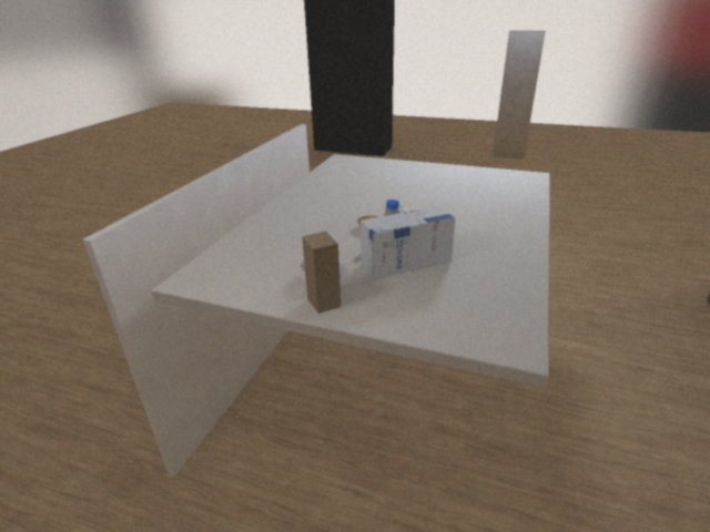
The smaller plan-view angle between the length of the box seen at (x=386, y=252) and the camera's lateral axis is 21 degrees.
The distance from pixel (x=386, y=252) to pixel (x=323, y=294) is 182 mm.
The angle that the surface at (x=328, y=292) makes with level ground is 90 degrees.
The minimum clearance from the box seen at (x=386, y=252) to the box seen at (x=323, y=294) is 104 mm.
